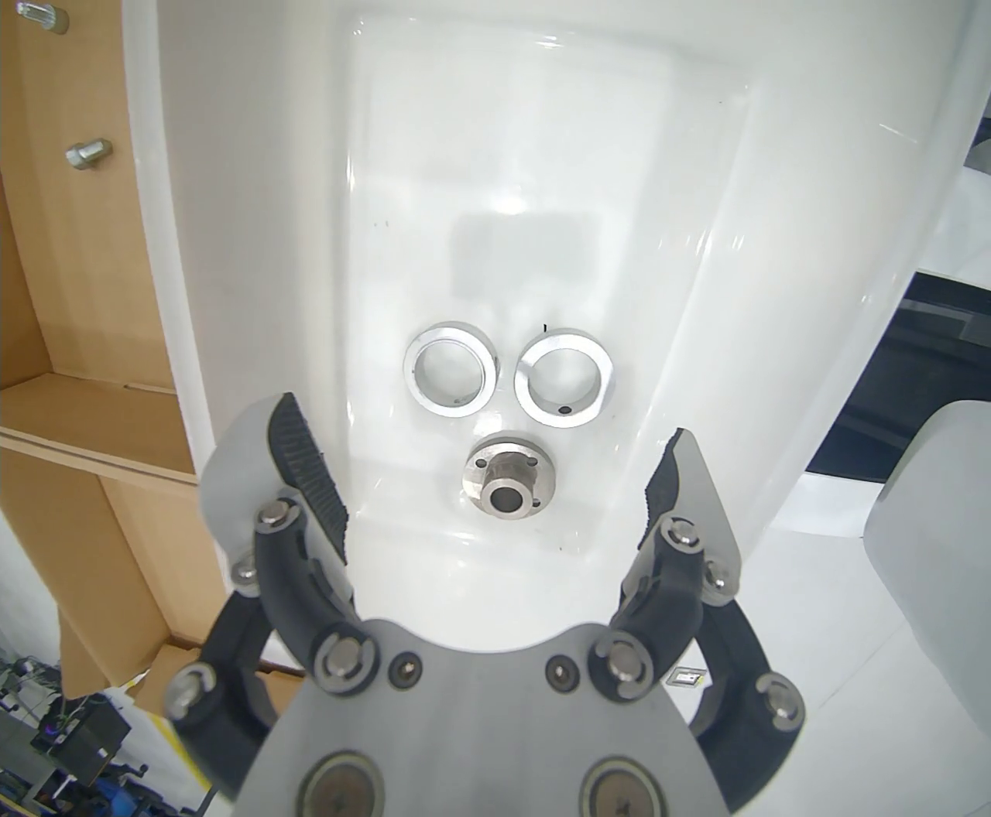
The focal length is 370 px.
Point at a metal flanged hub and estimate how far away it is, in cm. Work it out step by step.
Pixel: (507, 480)
Edges: (463, 478), (554, 478)
Size in the image = 554 - 463 = 91 px
Actual size ≈ 5.4 cm
Distance = focal length × actual size / size in the image = 370 × 5.4 / 91 = 22.0 cm
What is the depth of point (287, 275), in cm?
16.8
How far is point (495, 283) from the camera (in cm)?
18.3
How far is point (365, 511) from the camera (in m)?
0.259
